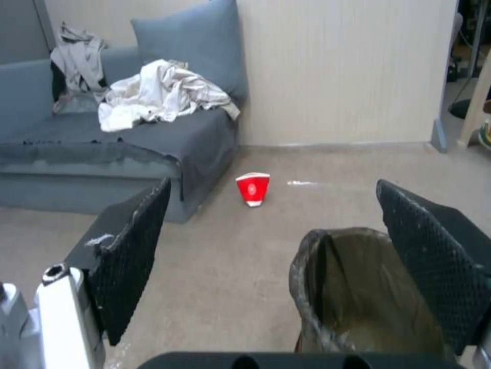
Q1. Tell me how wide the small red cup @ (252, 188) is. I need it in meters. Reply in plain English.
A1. The physical width of the small red cup @ (252, 188) comes out to 0.130 m.

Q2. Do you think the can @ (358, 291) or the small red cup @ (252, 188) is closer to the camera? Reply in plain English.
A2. Of the can @ (358, 291) and the small red cup @ (252, 188), nearest the camera position is the can.

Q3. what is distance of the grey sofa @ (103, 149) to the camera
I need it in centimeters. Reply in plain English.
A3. The distance between the lens and the grey sofa @ (103, 149) is 104.4 cm.

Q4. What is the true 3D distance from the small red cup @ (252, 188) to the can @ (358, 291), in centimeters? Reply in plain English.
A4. The distance separating the small red cup @ (252, 188) and the can @ (358, 291) is roughly 62.6 cm.

